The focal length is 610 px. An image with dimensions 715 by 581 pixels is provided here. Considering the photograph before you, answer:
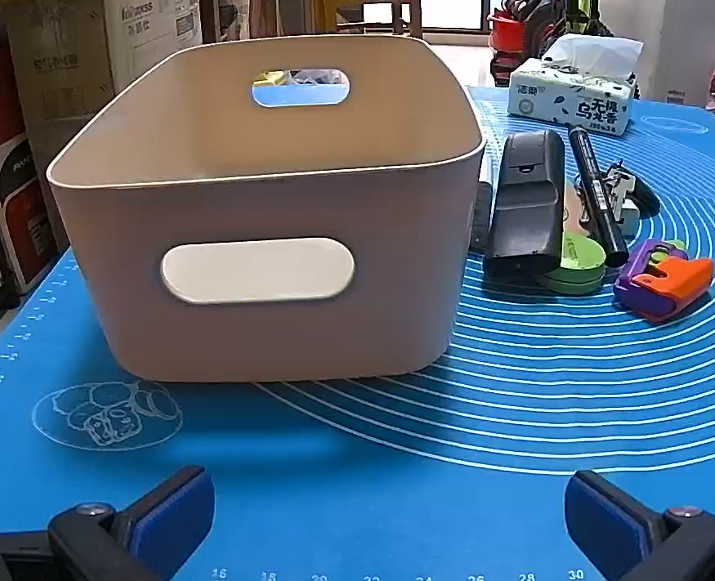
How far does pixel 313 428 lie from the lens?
0.282 metres

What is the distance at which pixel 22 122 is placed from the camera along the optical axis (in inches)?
44.17

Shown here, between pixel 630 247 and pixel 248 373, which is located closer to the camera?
pixel 248 373

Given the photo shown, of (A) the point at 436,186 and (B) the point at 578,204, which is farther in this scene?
(B) the point at 578,204

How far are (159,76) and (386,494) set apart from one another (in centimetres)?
34.0

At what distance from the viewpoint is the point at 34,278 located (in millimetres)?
1259

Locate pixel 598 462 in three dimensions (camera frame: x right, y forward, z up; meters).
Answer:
(0.110, 0.255, -0.077)

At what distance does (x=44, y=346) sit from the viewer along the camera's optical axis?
33.8 cm

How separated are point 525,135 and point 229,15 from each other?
132.9 centimetres

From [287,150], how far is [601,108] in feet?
1.131

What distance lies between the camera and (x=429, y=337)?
293 mm

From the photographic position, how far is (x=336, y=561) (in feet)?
0.725

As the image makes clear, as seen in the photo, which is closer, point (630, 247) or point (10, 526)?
point (10, 526)

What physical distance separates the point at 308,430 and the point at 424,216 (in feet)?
0.373

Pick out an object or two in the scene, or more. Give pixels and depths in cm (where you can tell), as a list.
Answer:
- beige bin (270, 253)
- blue mat (475, 450): 26.7 cm
- tissue box (571, 94): 61.5 cm
- black case (527, 205): 39.6 cm
- green round tin (573, 265): 36.3 cm
- black marker (596, 188): 41.0 cm

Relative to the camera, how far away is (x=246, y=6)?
68.56 inches

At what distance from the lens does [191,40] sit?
50.65 inches

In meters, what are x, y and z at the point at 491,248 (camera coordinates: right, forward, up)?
(0.083, 0.373, 0.026)
